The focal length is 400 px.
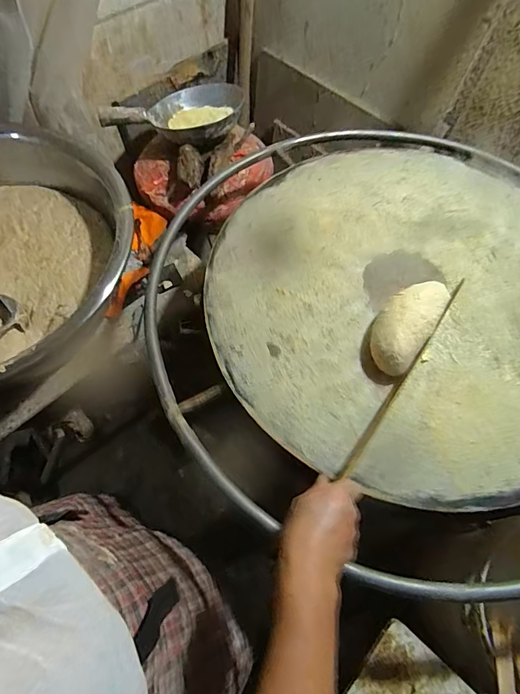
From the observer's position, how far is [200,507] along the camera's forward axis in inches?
50.04

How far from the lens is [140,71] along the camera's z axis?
1042mm

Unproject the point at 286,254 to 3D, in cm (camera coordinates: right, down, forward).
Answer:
(4.3, -15.0, 65.5)

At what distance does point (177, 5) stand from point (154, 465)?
1.301m

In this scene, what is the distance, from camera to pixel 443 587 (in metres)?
0.458

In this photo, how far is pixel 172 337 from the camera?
4.838 ft

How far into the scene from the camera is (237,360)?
57.4 cm

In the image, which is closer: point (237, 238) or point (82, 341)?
point (237, 238)

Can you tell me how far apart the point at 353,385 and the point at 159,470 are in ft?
3.181

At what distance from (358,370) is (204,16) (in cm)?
107.9

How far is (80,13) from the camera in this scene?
79.7 centimetres

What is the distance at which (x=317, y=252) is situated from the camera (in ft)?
2.157

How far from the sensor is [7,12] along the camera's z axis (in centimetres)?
77.4

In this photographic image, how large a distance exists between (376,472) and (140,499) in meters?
1.017

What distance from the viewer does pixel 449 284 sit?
24.84 inches

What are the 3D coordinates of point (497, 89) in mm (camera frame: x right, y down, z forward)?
(494, -535, 838)

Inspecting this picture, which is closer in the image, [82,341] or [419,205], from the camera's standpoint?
[419,205]

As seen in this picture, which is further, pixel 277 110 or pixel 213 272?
pixel 277 110

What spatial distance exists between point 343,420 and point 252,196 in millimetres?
431

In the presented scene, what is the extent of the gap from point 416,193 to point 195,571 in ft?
2.404

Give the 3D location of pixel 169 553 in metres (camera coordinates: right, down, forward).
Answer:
(-0.135, 0.308, 0.603)

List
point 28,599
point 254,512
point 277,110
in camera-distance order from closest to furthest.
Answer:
point 28,599 < point 254,512 < point 277,110

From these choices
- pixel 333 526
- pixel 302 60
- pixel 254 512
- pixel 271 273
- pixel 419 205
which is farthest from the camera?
pixel 302 60
